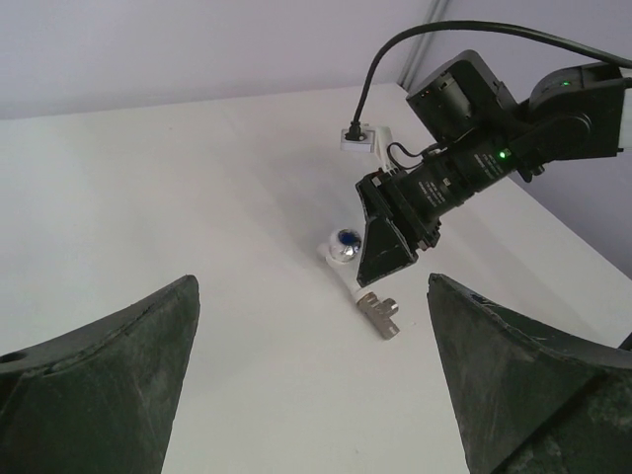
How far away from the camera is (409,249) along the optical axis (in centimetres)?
39.0

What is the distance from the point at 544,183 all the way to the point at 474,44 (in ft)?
1.111

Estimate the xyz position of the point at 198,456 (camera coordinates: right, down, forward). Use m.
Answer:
(-0.104, 0.190, 0.330)

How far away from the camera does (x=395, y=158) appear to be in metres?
0.402

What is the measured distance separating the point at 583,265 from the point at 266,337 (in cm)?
56.2

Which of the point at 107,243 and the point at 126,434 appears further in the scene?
the point at 107,243

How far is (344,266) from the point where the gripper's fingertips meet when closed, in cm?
36.4

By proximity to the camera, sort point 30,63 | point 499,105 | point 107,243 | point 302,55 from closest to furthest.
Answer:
point 499,105 → point 107,243 → point 30,63 → point 302,55

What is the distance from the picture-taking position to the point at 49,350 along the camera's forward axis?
0.081m

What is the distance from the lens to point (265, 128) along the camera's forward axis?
2.210ft

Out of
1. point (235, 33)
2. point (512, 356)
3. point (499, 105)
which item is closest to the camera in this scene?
point (512, 356)

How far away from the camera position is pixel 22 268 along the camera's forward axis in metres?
0.399

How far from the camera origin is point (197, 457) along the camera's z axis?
329 millimetres

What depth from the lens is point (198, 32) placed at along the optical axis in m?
0.614

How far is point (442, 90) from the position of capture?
323mm

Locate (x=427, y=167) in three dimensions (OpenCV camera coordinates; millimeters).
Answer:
(102, -66, 363)

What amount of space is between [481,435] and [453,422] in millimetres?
353

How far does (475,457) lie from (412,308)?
1.303 feet

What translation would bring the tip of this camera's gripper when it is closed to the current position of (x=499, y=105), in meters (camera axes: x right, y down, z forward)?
(0.151, -0.128, 0.166)

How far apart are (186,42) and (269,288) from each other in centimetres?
43.5

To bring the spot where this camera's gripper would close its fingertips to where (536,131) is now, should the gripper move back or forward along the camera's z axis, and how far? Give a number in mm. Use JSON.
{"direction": "forward", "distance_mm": 153}

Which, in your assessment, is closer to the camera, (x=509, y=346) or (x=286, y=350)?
(x=509, y=346)

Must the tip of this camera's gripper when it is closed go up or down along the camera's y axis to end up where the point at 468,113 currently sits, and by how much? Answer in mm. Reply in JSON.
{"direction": "up", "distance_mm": 126}

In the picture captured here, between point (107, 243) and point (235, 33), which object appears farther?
point (235, 33)

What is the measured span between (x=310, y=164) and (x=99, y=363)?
579 millimetres

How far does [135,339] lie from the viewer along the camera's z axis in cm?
9.7

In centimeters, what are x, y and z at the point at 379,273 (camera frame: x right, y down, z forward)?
(6.6, 3.9, 42.0)
